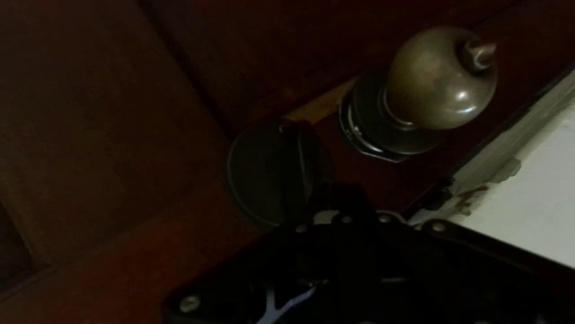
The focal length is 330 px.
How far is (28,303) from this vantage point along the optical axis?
13.6 cm

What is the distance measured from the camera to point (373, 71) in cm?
20.7

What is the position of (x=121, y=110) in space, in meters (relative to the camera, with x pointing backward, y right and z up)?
(-0.172, -0.088, 0.028)

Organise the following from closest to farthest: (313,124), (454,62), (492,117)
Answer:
(454,62) → (313,124) → (492,117)

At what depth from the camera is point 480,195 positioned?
0.630ft

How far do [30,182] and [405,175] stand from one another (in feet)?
0.679

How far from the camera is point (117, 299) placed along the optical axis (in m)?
0.145

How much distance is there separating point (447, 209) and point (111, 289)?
0.185 metres

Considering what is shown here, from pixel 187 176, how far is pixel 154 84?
56 mm

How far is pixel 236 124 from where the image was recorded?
8.14 inches

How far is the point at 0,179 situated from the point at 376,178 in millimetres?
196

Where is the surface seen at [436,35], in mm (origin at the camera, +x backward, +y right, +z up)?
(-159, 71, 62)

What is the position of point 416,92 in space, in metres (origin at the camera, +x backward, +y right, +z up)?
(-0.165, 0.063, 0.036)

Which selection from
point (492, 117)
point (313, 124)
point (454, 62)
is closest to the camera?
point (454, 62)

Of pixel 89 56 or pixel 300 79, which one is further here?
pixel 300 79

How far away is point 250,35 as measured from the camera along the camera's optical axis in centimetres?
23.1

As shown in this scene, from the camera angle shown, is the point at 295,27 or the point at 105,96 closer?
the point at 105,96

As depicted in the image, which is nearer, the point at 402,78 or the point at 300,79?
the point at 402,78

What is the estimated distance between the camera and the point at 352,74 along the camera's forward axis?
24.8cm

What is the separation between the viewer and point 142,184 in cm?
16.4

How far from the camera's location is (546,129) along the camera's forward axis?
23.0cm

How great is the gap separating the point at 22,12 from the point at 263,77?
13.3 centimetres

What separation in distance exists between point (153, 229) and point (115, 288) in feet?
0.095
